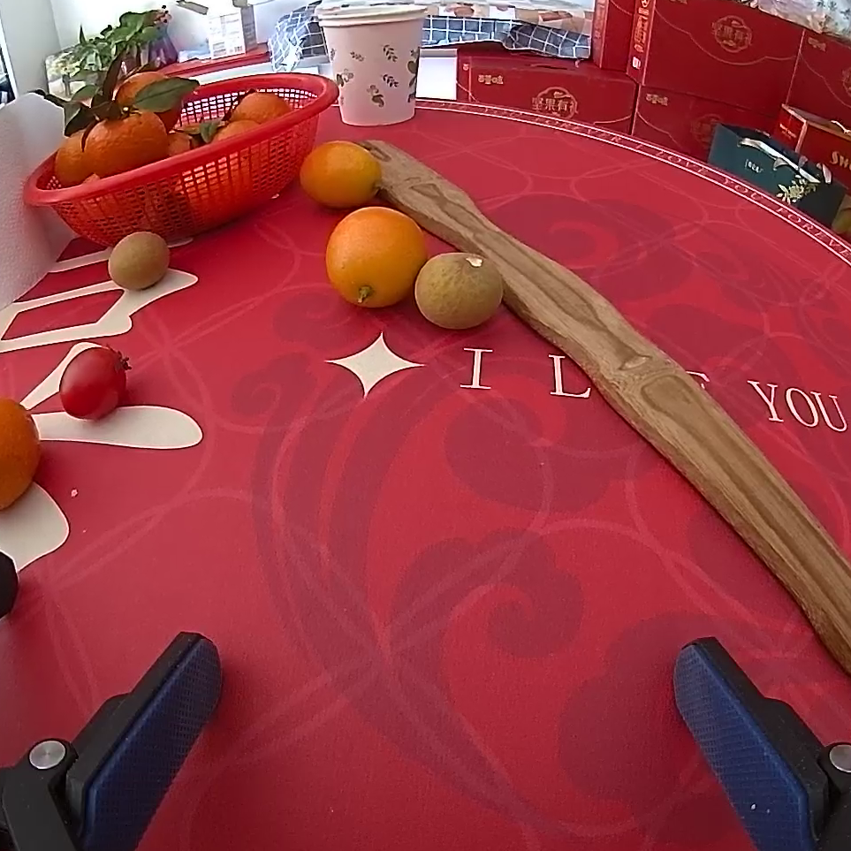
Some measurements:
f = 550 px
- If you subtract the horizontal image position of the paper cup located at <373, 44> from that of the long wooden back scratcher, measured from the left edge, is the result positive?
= yes
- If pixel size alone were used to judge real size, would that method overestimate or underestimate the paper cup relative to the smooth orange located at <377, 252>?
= underestimate
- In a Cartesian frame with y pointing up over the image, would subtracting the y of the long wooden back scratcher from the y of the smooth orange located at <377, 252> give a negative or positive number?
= positive
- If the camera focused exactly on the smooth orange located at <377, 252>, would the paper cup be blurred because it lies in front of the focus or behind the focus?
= behind the focus
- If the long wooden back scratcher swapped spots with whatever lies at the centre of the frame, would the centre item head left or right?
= right
